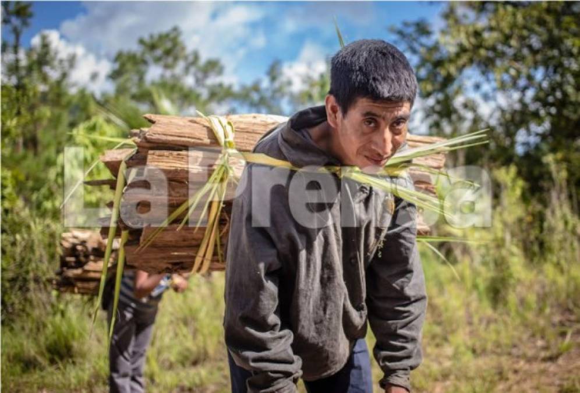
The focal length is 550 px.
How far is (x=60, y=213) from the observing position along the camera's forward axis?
4.82 meters

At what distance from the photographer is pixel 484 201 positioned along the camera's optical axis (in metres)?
6.31

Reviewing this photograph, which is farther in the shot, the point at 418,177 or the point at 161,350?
the point at 161,350

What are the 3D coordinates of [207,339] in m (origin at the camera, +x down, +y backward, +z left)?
(1.11, -4.29, 0.64)

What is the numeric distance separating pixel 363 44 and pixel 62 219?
3.87 meters

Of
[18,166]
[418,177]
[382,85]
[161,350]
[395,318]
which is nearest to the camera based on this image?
[382,85]

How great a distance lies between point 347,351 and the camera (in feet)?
6.06

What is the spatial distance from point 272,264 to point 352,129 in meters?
0.44

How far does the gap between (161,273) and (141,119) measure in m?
1.99

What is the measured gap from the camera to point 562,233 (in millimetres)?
5180

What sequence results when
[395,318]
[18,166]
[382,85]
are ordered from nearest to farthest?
1. [382,85]
2. [395,318]
3. [18,166]

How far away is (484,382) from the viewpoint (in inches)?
137

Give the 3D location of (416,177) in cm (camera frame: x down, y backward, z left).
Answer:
(-8, -226, -52)

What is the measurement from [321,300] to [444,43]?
602cm

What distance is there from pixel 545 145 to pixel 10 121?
6.18m

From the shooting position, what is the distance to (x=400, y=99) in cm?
151

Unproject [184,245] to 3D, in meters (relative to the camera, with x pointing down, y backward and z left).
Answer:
(0.19, -2.17, 0.41)

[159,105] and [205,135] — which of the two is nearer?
[205,135]

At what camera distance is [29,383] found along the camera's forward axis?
3613 mm

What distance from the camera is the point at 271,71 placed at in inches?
1046

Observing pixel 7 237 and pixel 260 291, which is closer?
pixel 260 291

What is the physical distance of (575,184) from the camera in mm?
7086

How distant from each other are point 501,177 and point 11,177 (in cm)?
439
